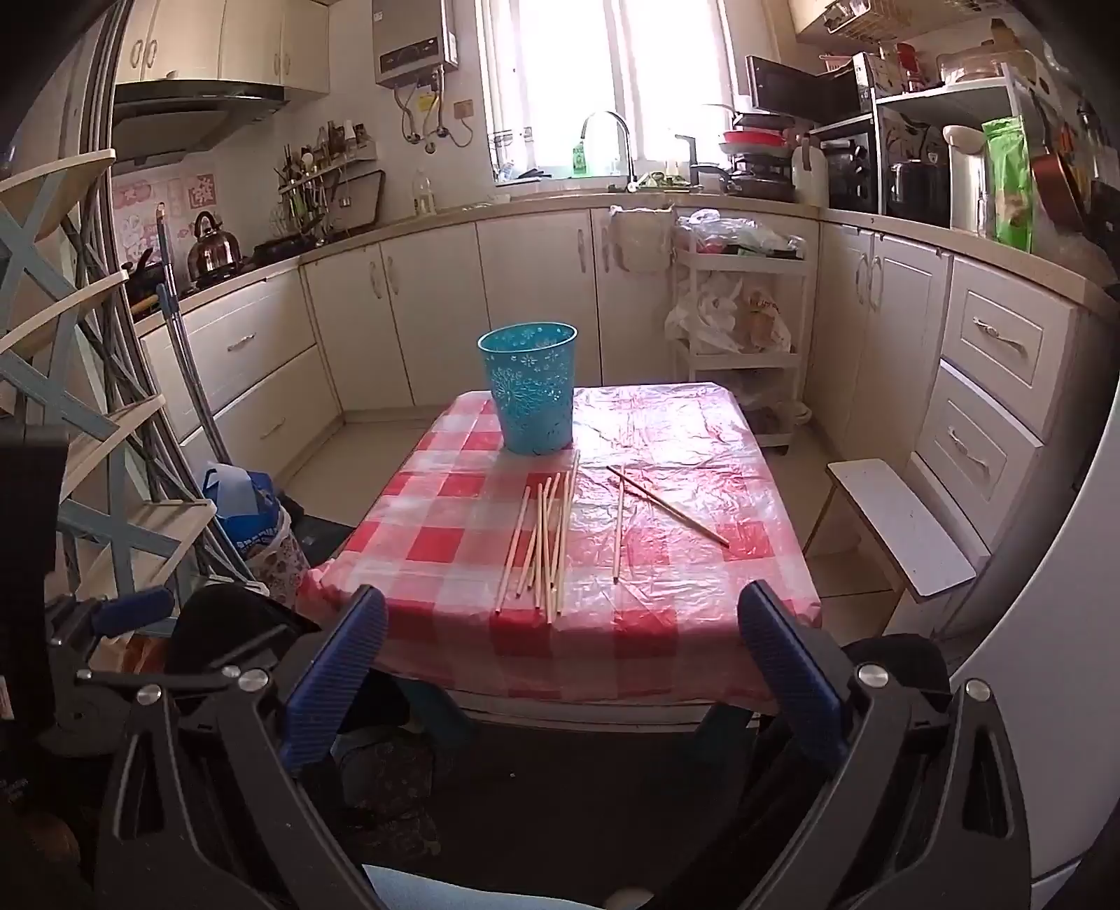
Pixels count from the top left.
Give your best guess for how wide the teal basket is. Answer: about 4.3 inches
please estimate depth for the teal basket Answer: about 20.3 inches
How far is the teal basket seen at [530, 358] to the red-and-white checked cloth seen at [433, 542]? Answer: about 9.7 inches
